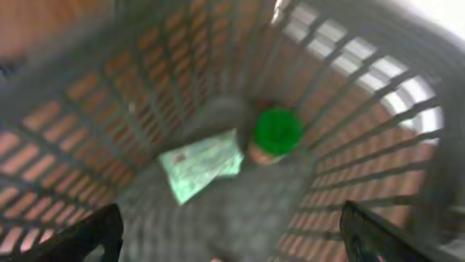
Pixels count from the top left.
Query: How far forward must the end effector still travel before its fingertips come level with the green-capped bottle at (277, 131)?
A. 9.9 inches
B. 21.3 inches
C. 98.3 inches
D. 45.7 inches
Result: A.
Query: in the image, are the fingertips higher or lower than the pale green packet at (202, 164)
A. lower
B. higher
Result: A.
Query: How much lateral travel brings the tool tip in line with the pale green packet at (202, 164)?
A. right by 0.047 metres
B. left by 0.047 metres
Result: B.
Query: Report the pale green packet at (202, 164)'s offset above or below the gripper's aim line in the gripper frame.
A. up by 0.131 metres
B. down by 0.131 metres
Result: B.
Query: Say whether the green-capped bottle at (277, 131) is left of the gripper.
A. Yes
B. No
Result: B.
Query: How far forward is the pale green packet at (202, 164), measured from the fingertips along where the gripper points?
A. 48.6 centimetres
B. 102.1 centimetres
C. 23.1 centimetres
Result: C.
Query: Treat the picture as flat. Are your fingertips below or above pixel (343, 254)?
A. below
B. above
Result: B.
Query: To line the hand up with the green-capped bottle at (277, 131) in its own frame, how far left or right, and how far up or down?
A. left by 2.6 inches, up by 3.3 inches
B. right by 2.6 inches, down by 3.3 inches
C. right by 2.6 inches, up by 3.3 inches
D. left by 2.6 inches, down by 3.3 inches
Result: B.
